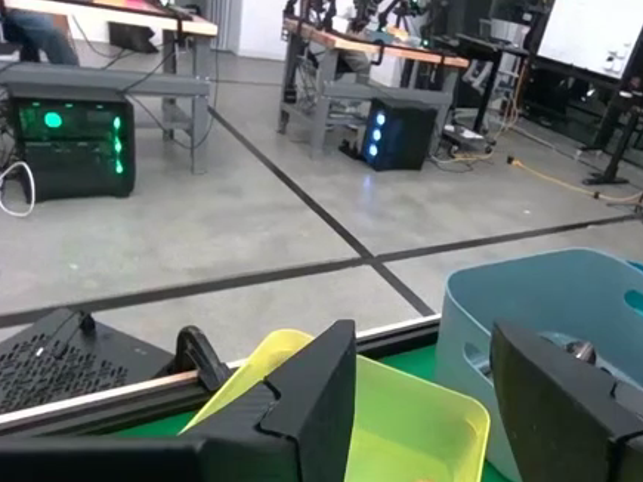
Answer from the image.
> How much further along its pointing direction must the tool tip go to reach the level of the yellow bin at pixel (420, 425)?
Estimated 222 mm.
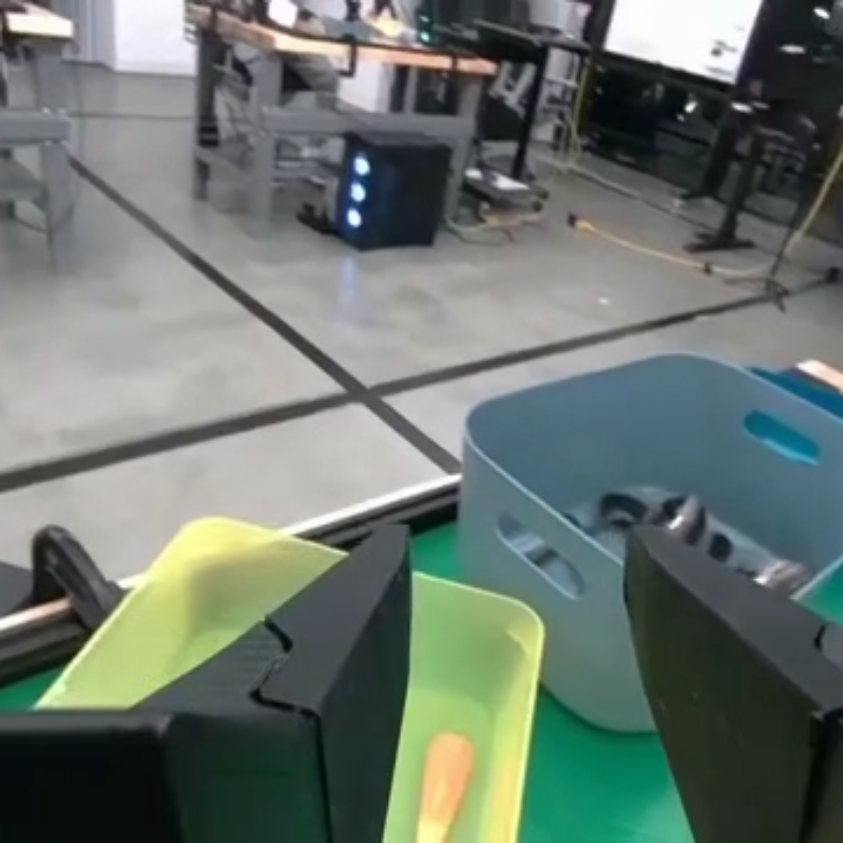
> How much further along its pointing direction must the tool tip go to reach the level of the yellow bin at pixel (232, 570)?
Estimated 249 mm.
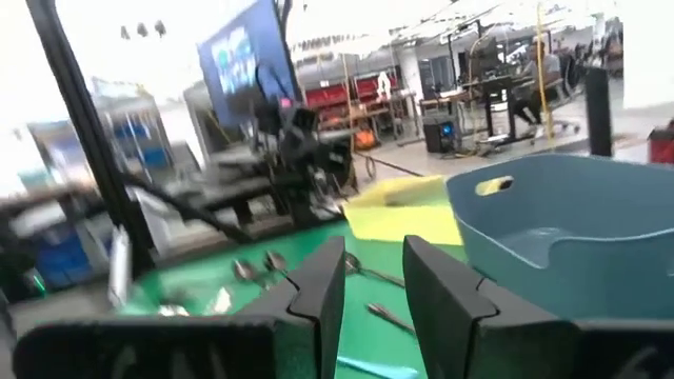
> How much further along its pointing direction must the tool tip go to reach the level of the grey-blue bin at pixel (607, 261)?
Estimated 125 mm.
